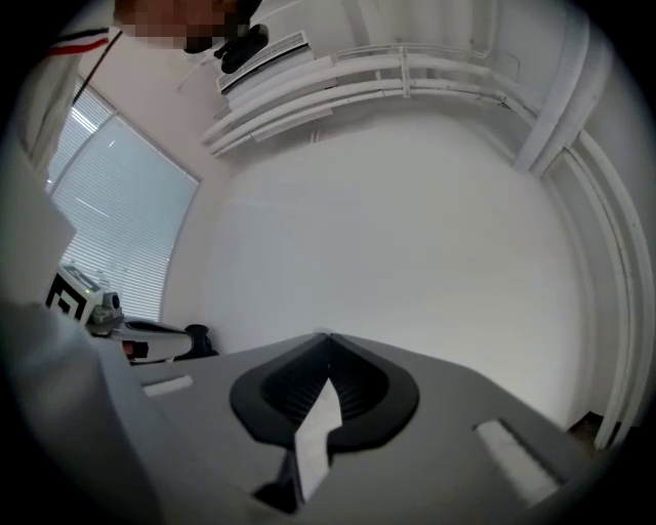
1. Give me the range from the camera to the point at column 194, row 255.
104.5cm.
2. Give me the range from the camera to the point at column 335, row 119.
125.8cm.
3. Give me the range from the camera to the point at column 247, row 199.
118.6cm.
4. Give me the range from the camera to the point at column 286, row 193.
105.1cm.
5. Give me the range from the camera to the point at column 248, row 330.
79.1cm.
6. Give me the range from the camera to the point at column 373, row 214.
79.7cm.
